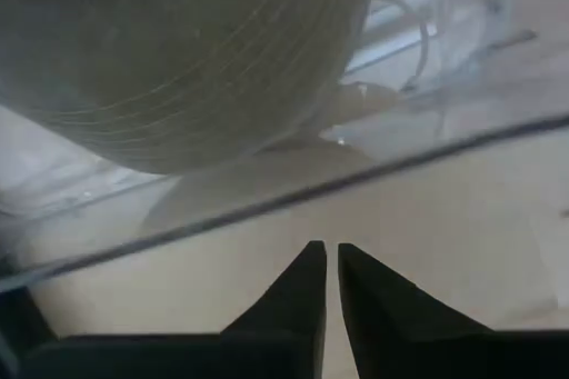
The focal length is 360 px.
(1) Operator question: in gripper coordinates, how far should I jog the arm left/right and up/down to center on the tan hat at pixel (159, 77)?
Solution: 5.1 cm left / 5.1 cm up
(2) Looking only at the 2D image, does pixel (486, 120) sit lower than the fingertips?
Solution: no
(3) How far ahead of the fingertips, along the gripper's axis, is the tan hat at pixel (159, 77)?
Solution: 1.6 cm
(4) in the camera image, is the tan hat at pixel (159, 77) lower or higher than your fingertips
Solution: higher
